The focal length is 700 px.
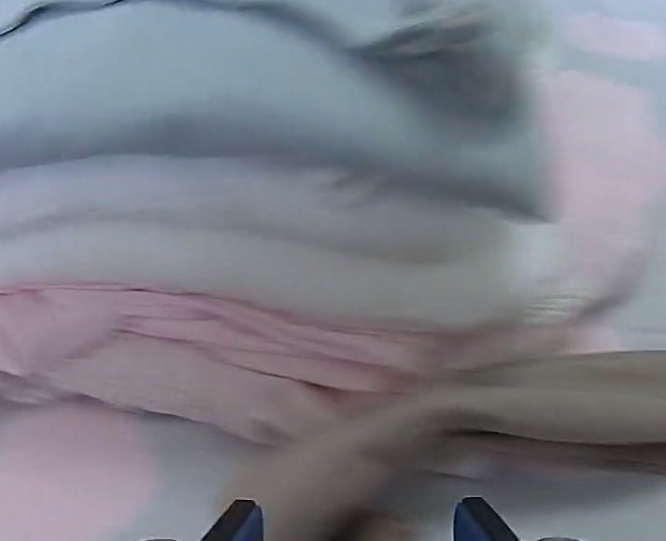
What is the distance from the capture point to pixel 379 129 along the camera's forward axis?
0.553 ft

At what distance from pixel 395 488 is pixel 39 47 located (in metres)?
0.177

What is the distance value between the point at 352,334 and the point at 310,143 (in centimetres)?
7.2

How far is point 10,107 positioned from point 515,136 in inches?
5.25

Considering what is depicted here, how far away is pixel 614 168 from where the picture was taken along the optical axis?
284 millimetres

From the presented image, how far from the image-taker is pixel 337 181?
0.184 metres

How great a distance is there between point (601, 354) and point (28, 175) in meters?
0.198

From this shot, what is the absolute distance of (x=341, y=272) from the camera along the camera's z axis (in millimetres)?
207

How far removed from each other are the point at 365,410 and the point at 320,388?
0.018m

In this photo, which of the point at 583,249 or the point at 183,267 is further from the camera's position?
the point at 583,249

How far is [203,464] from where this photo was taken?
0.238m

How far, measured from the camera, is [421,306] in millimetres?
210

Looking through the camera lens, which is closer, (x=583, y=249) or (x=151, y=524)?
(x=151, y=524)

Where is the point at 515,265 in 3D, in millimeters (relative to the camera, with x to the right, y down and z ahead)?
(55, -2, 209)

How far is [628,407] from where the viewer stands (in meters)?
0.213

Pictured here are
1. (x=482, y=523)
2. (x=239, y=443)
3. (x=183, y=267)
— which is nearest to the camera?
(x=482, y=523)

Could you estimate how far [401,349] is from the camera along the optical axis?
222mm

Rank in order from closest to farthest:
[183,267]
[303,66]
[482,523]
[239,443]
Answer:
[482,523]
[303,66]
[183,267]
[239,443]

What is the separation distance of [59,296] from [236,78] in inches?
4.31

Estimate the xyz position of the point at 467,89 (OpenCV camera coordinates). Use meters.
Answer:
(0.033, -0.045, 0.167)

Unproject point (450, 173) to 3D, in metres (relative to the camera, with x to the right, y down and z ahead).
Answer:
(0.029, -0.024, 0.172)

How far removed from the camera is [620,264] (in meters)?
0.262

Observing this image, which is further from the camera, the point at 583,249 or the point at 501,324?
the point at 583,249
